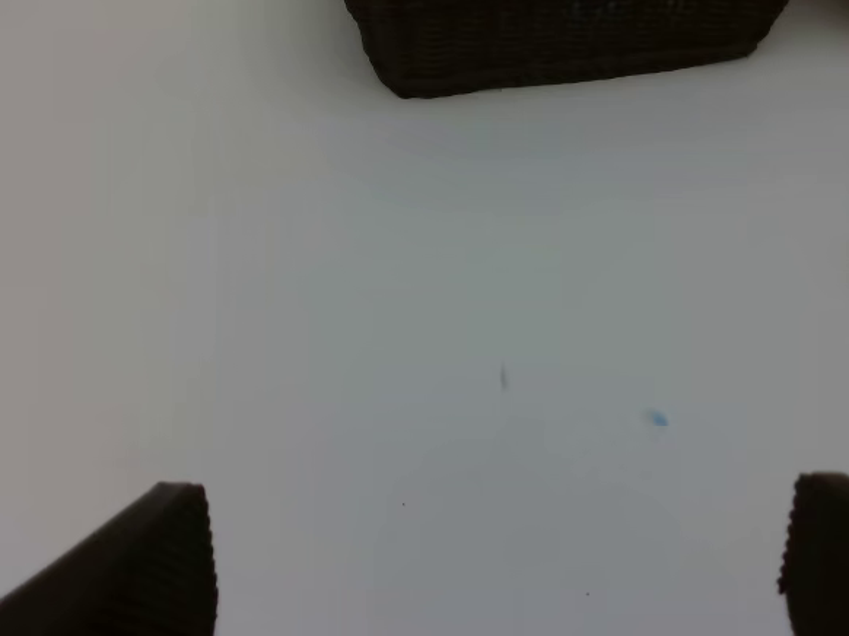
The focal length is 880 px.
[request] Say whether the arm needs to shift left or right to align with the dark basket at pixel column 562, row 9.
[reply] Right
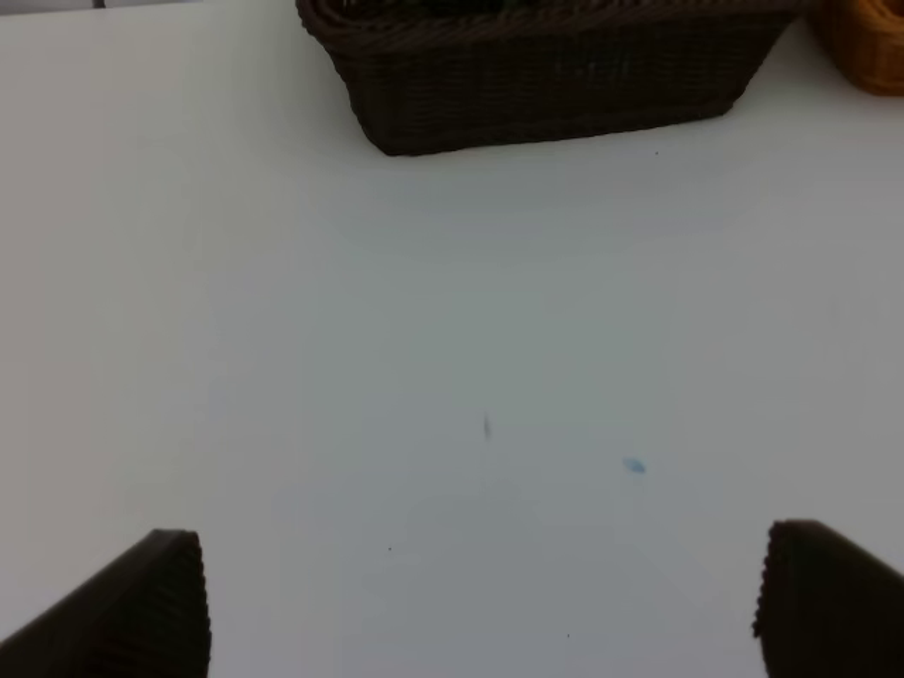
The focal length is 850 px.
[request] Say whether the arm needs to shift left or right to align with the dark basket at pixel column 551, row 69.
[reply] Right
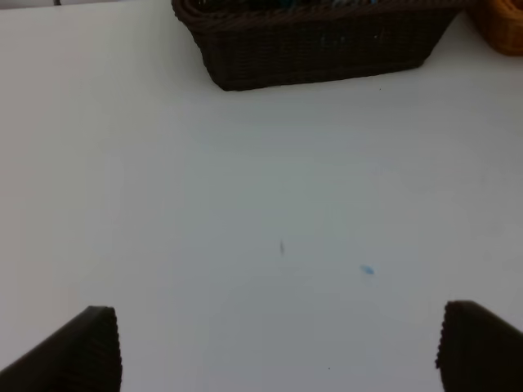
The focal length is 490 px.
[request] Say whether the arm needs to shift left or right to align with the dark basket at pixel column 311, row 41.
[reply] Right
